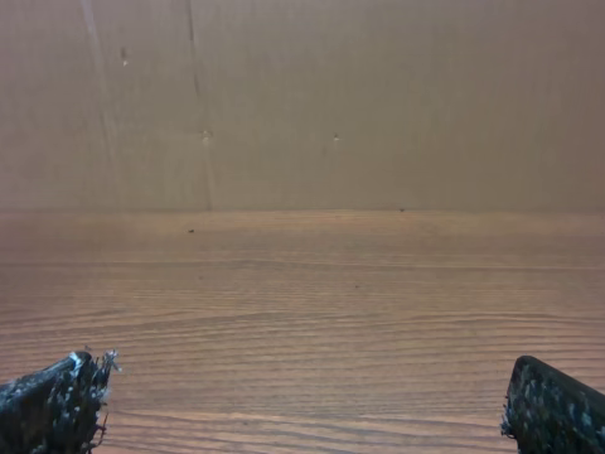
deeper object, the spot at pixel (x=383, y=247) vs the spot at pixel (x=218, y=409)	the spot at pixel (x=383, y=247)
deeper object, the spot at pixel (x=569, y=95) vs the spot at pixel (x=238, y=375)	the spot at pixel (x=569, y=95)
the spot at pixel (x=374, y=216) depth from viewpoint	60 centimetres
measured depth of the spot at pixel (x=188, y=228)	59 centimetres
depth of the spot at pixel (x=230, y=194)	64 centimetres
